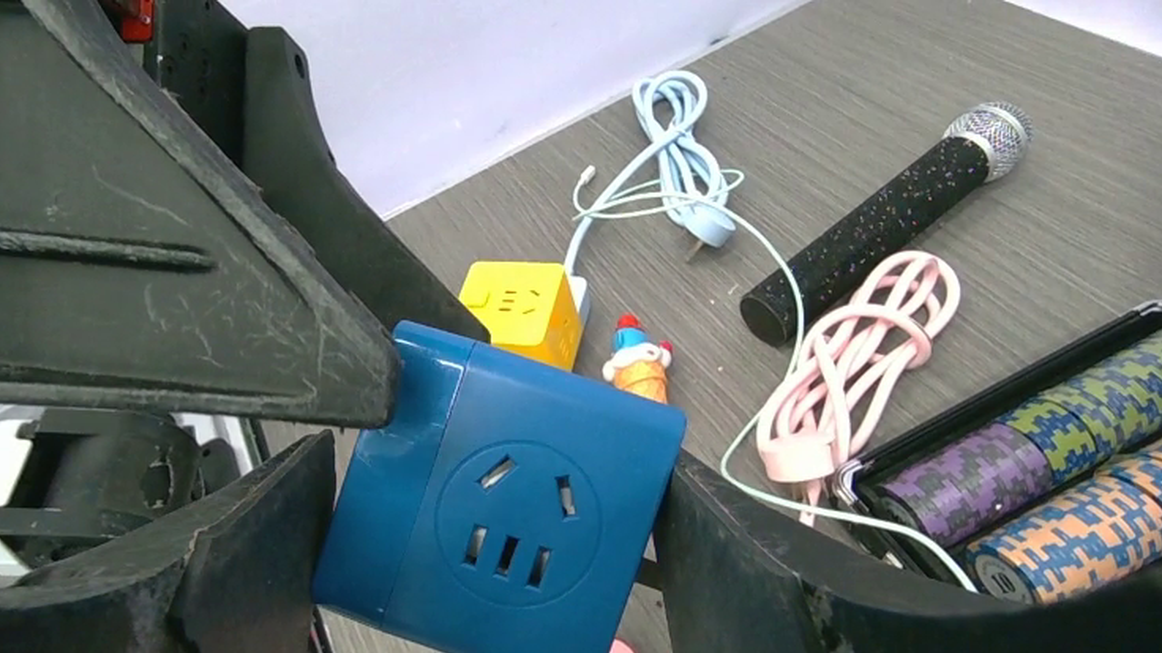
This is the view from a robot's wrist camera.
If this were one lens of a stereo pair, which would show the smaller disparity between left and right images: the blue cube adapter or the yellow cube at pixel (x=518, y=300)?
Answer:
the yellow cube
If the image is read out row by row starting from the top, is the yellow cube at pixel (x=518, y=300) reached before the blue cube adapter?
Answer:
yes
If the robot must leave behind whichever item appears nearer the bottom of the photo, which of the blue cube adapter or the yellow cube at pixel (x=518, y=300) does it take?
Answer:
the yellow cube
